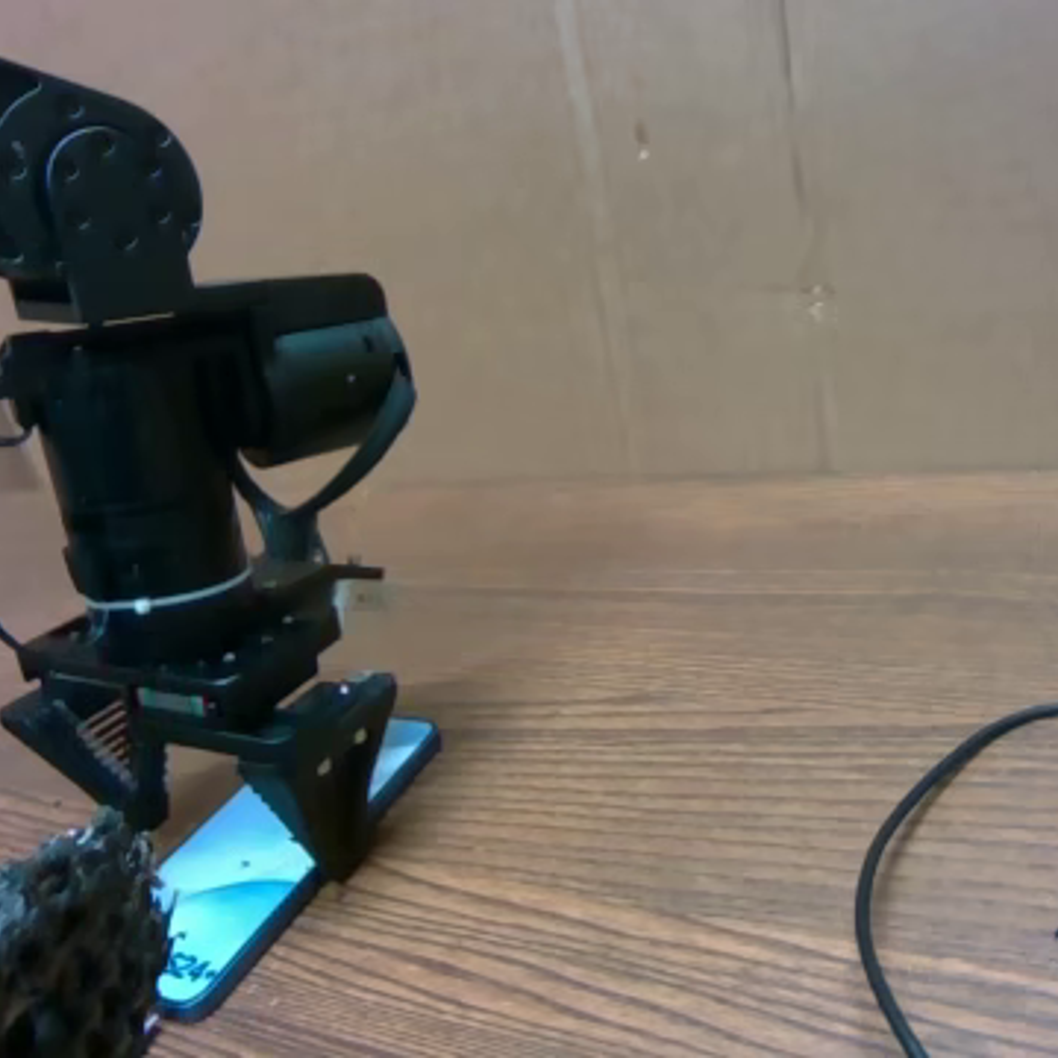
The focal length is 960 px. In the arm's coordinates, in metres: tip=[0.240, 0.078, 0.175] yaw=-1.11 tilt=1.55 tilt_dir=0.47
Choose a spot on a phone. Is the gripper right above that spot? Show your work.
Phone: at (242, 880)
Going straight down, the gripper lands: below the picture
Error right in the picture ≈ -0.183 m
Error up in the picture ≈ 0.190 m
Picture right, in the arm's axes = (cos(yaw), sin(yaw)) = (cos(-1.11), sin(-1.11)) = (0.445, -0.896)
Picture up, in the arm's axes = (-sin(yaw), cos(yaw)) = (0.896, 0.445)
Move = error right * picture right + error up * picture up = -0.183 * (0.445, -0.896) + 0.190 * (0.896, 0.445) = (0.089, 0.249) m
New position = tip + move = (0.240, 0.078) + (0.089, 0.249) = (0.329, 0.327) m
Distance to move = sqrt(0.089^2 + 0.249^2) = 0.264 m
Lined up (within 0.02 m)? 0.264 >= 0.02, so no
